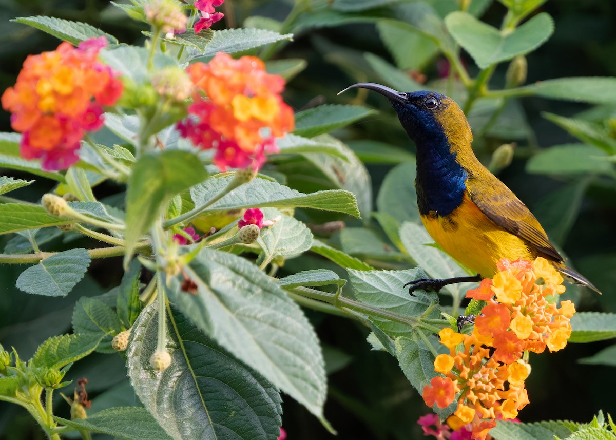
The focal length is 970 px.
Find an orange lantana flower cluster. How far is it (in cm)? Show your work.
Pixel: (500, 345)
Opposite edges: (450, 427), (549, 263)
Apparent span = sqrt((549 - 450)^2 + (427 - 263)^2) = 192 px
True span: about 5.3 cm
Distance = focal length * true span / apparent span = 970 * 5.3 / 192 = 26.8 cm
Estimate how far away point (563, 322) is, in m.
0.275
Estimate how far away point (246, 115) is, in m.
0.216
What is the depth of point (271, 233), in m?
0.303
